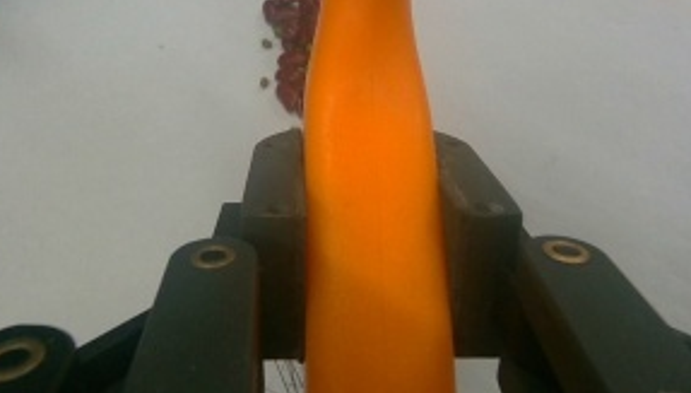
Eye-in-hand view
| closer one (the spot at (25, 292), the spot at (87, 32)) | spot at (25, 292) |
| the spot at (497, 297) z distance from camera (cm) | 8.1 |
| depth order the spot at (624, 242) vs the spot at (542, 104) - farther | spot at (542, 104) |
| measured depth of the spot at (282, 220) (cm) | 7.6 |
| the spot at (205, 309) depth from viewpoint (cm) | 6.2 |
